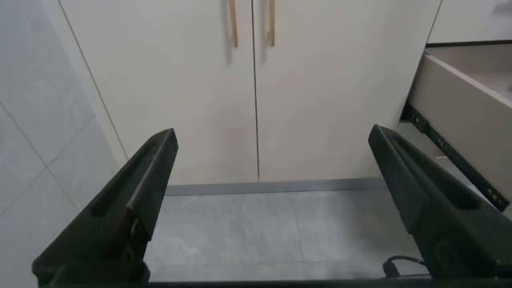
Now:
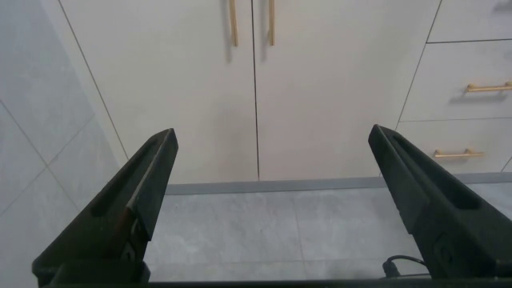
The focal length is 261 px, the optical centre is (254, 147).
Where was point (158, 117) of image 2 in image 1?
[158, 117]
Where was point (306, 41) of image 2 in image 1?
[306, 41]
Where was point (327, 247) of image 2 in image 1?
[327, 248]
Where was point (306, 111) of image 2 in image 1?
[306, 112]
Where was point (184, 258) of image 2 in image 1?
[184, 259]
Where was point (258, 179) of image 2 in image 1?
[258, 180]
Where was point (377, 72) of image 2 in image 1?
[377, 73]
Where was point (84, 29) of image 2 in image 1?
[84, 29]
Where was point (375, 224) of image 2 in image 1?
[376, 225]
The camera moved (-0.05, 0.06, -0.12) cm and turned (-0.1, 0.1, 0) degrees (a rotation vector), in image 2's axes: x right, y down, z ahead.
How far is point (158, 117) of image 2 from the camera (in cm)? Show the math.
Match in image 1: (158, 117)
Lens distortion: small
Without the rotation = (158, 117) rotated by (0.1, -0.1, 0) degrees = (157, 117)
Shift in x = 157 - 158 = -1 px, too small to triangulate
Depth by eye: about 73.2 cm
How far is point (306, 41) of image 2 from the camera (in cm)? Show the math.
Match in image 1: (306, 41)
Lens distortion: small
Without the rotation = (306, 41) rotated by (0.1, -0.1, 0) degrees = (306, 41)
Shift in x = 306 - 306 = 0 px, too small to triangulate
Depth by eye: about 60.4 cm
